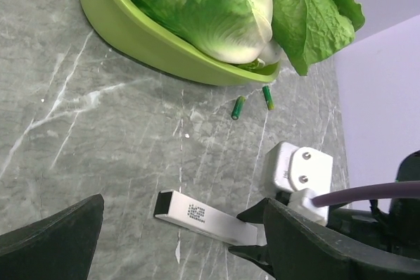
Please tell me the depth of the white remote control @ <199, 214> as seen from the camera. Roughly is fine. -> 302mm.
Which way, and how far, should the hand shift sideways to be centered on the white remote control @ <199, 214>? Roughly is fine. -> 11mm to the right.
